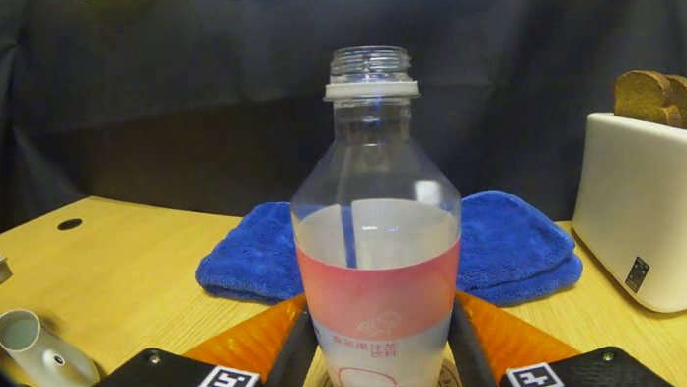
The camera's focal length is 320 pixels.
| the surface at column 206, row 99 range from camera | 15.2 in. |
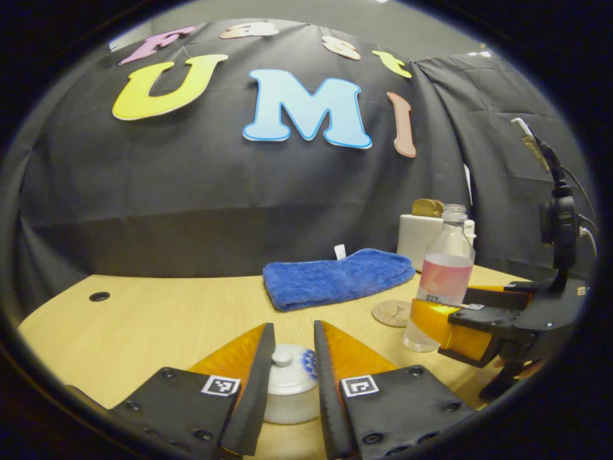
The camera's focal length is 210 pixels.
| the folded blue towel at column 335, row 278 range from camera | 16.7 in. |
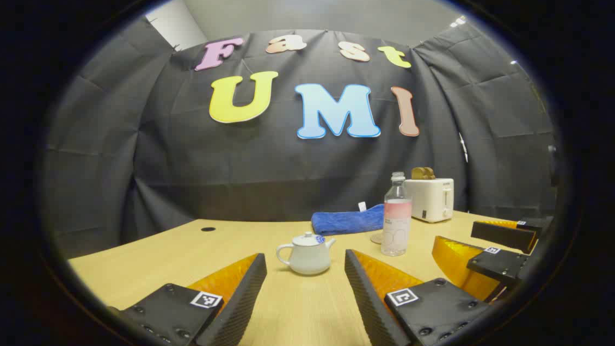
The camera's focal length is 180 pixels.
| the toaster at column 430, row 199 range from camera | 19.7 in. |
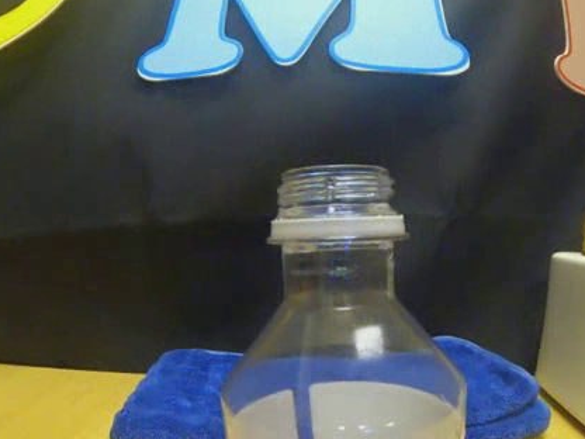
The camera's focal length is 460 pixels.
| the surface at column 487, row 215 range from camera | 17.7 in. |
